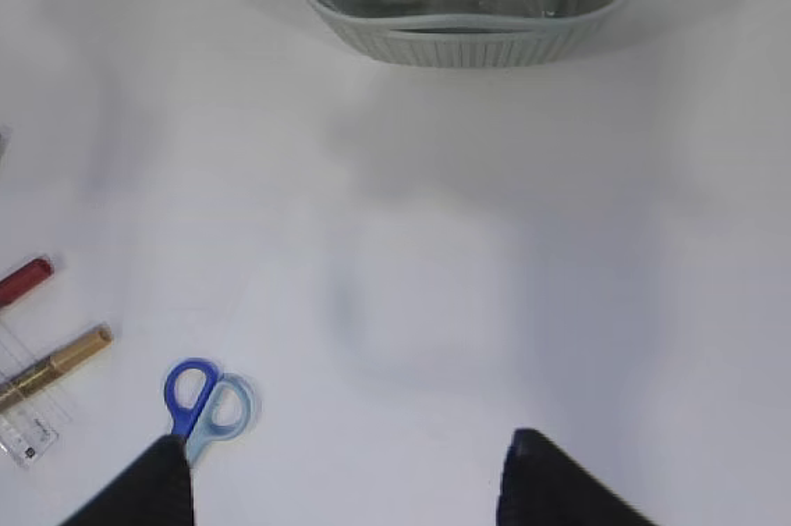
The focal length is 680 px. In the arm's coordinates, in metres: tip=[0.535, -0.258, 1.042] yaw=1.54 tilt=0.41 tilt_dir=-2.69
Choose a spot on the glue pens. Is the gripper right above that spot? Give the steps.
Glue pens: pixel (22, 388)
Going straight down, the gripper lands at: (422, 323)
Gap right in the picture ~ -0.229 m
Gap up in the picture ~ -0.041 m
Picture right, in the arm's axes = (cos(yaw), sin(yaw)) = (cos(1.54), sin(1.54)) = (0.031, 1.000)
Picture up, in the arm's axes = (-sin(yaw), cos(yaw)) = (-1.000, 0.031)
Move = gap right * picture right + gap up * picture up = -0.229 * (0.031, 1.000) + (-0.041) * (-1.000, 0.031) = (0.034, -0.230) m
Target = tip + move = (0.535, -0.258) + (0.034, -0.230) = (0.569, -0.488) m
Distance to move = sqrt(0.034**2 + (-0.230)**2) = 0.232 m
Lined up (within 0.02 m)? 0.232 >= 0.02, so no
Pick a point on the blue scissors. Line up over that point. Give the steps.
Blue scissors: pixel (206, 402)
Going straight down, the gripper lands at: (422, 323)
Gap right in the picture ~ -0.120 m
Gap up in the picture ~ -0.046 m
Picture right, in the arm's axes = (cos(yaw), sin(yaw)) = (cos(1.54), sin(1.54)) = (0.031, 1.000)
Picture up, in the arm's axes = (-sin(yaw), cos(yaw)) = (-1.000, 0.031)
Move = gap right * picture right + gap up * picture up = -0.120 * (0.031, 1.000) + (-0.046) * (-1.000, 0.031) = (0.042, -0.121) m
Target = tip + move = (0.535, -0.258) + (0.042, -0.121) = (0.577, -0.379) m
Distance to move = sqrt(0.042**2 + (-0.121)**2) = 0.128 m
Lined up before moving (within 0.02 m)? 0.128 >= 0.02, so no
